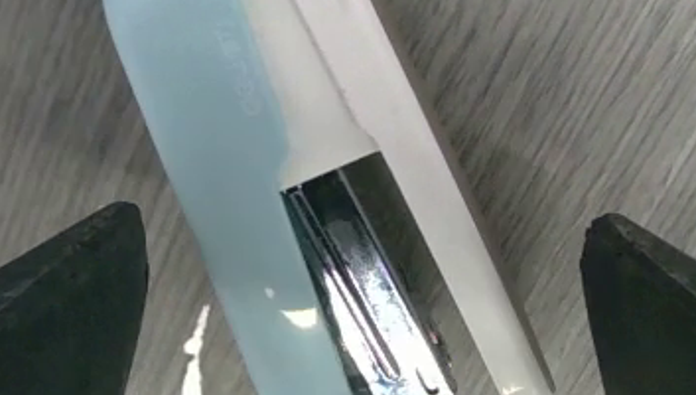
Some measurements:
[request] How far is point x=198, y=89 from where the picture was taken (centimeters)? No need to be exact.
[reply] 13 cm.
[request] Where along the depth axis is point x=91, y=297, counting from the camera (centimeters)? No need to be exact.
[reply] 13 cm.
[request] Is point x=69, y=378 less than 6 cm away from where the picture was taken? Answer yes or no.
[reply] No.
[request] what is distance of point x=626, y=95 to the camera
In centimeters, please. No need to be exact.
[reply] 16 cm.
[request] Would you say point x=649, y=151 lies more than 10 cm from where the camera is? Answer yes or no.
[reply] Yes.
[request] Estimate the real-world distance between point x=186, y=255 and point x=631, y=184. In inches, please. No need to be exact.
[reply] 3 in.
